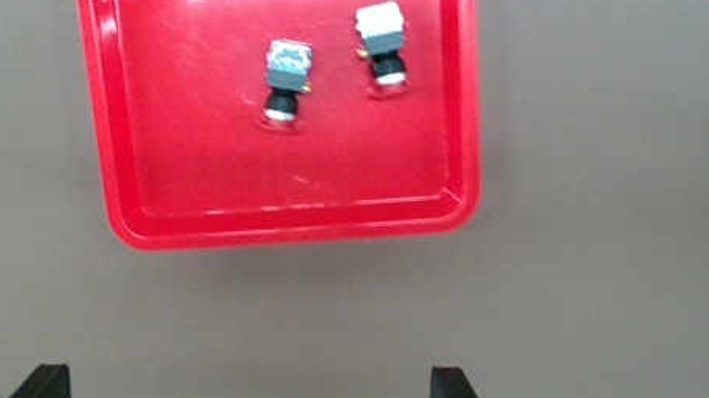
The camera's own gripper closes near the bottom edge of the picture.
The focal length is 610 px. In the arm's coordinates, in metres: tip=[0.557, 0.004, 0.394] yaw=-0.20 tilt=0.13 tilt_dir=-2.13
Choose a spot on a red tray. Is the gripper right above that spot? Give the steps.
Red tray: at (183, 18)
Where the gripper would land: (299, 125)
Error right in the picture ≈ -0.103 m
Error up in the picture ≈ 0.099 m
Picture right, in the arm's axes = (cos(yaw), sin(yaw)) = (cos(-0.20), sin(-0.20)) = (0.980, -0.199)
Picture up, in the arm's axes = (-sin(yaw), cos(yaw)) = (0.199, 0.980)
Move = error right * picture right + error up * picture up = -0.103 * (0.980, -0.199) + 0.099 * (0.199, 0.980) = (-0.081, 0.118) m
New position = tip + move = (0.557, 0.004) + (-0.081, 0.118) = (0.476, 0.122) m
Distance to move = sqrt((-0.081)^2 + 0.118^2) = 0.143 m
Lined up (within 0.02 m)? 0.143 >= 0.02, so no
